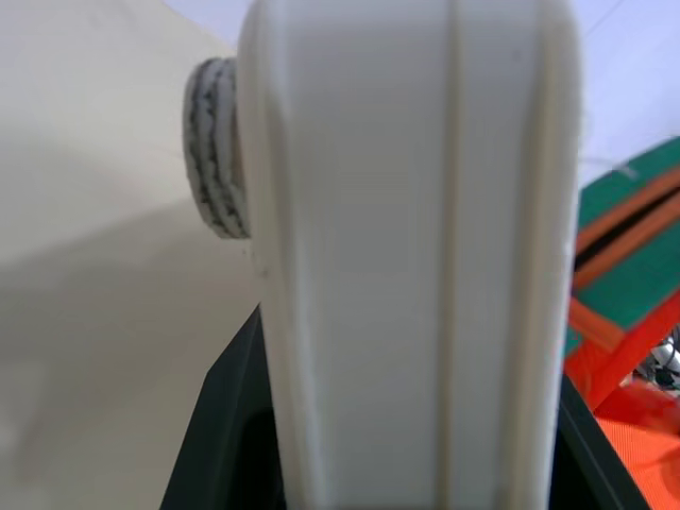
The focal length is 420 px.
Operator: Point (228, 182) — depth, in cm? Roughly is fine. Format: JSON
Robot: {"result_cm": 6}
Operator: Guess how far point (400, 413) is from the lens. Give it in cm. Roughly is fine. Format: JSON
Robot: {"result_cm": 6}
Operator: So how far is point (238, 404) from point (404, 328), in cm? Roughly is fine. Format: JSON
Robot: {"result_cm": 3}
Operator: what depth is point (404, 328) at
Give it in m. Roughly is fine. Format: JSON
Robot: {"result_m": 0.06}
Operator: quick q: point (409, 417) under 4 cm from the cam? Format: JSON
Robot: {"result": false}
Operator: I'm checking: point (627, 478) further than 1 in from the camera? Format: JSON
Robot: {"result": true}
